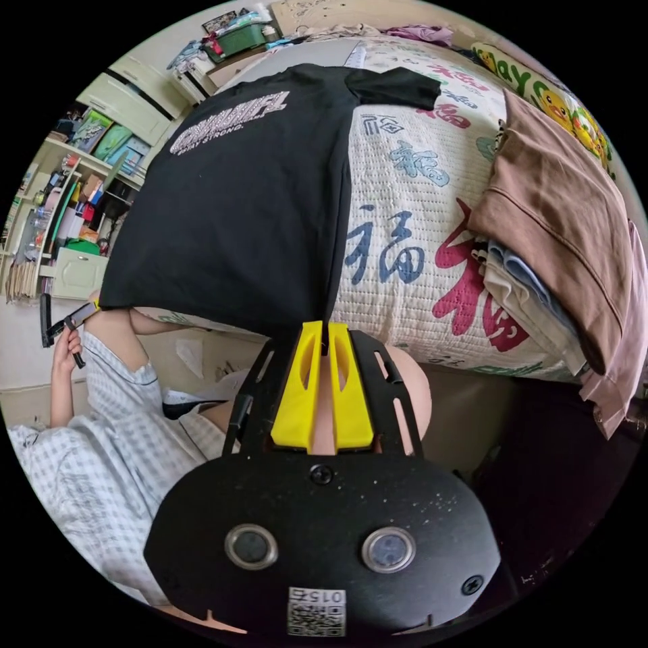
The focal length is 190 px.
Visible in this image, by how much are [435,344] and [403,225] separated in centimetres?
15.6

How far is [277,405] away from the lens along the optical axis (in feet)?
0.23

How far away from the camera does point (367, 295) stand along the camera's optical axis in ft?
0.68

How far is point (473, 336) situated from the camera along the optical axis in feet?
0.65

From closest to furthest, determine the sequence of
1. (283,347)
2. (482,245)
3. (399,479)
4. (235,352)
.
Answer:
(399,479)
(283,347)
(482,245)
(235,352)

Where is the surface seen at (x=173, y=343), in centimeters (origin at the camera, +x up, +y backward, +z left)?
(-8.5, -85.9, 83.4)

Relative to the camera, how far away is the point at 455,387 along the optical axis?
0.62 m

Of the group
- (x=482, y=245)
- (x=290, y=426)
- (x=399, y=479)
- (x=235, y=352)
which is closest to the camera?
(x=399, y=479)

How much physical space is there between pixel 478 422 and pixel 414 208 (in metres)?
0.90

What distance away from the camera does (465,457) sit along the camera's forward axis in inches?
23.90

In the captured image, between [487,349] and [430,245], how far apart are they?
0.16 meters

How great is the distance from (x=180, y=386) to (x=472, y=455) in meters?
1.55

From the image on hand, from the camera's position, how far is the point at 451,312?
19.1 centimetres

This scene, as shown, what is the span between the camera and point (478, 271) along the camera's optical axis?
172mm

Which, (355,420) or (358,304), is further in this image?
(358,304)

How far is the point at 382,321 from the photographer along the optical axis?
22.1 cm

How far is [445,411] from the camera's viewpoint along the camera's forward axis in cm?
63.0

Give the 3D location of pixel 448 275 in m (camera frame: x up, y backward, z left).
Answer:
(0.058, -0.179, -0.139)

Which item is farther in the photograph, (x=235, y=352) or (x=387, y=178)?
(x=235, y=352)

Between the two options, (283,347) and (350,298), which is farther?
(350,298)

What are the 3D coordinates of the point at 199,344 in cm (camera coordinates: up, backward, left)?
(-8.2, -81.5, 61.1)

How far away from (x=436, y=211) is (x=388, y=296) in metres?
0.12

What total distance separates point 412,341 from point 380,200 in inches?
7.16
